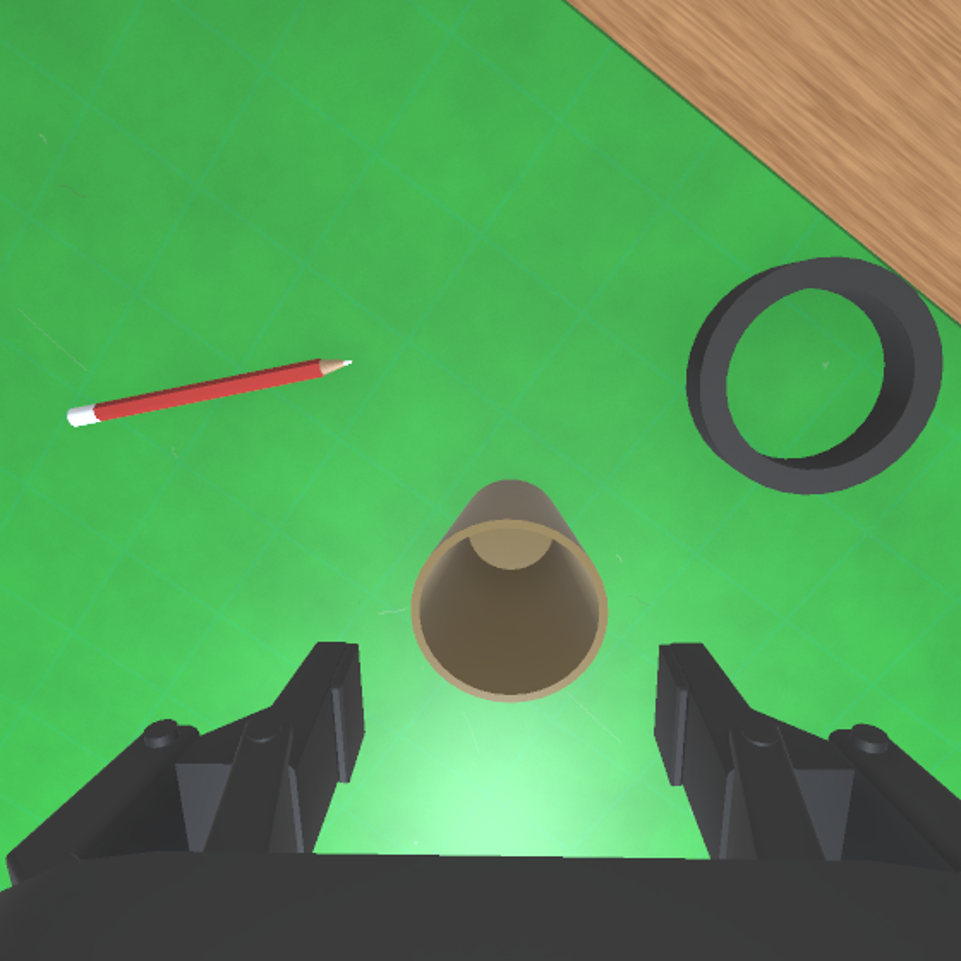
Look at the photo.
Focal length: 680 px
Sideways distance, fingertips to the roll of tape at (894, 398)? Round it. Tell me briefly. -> Maybe 17 cm right.
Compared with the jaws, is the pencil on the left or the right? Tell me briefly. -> Left, I think.
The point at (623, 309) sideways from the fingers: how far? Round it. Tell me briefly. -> Roughly 5 cm right for the point at (623, 309).
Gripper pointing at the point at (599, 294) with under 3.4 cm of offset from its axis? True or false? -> False.
